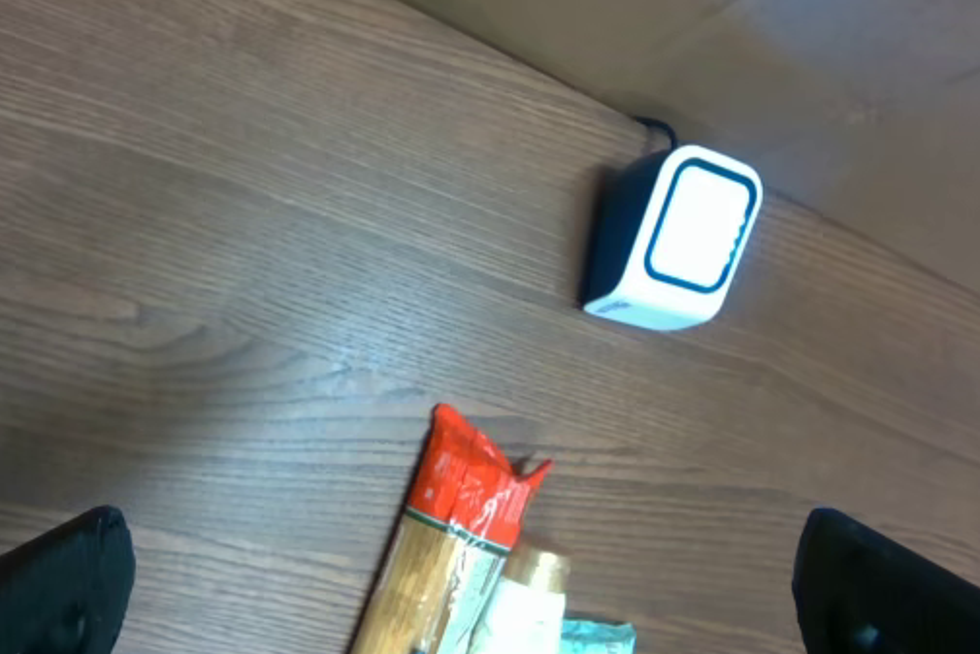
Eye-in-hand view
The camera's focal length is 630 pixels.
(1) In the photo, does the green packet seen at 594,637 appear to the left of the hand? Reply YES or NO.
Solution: NO
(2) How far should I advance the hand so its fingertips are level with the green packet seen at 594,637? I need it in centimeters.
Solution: 23.9 cm
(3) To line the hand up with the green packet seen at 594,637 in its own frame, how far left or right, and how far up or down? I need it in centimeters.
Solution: right 10.4 cm, down 33.8 cm
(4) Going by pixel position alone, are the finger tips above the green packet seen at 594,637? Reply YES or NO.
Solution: YES
